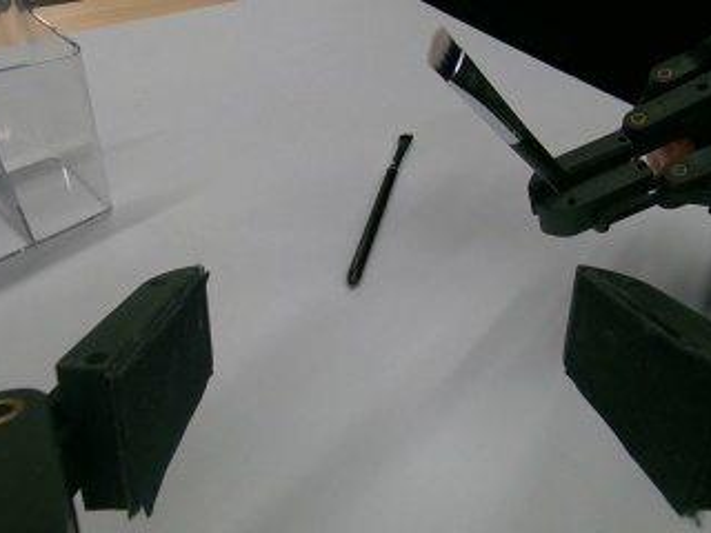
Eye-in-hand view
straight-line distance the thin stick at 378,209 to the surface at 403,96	15 centimetres
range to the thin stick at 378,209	29 centimetres
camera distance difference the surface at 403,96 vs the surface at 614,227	7 centimetres
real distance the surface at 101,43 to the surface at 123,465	39 centimetres
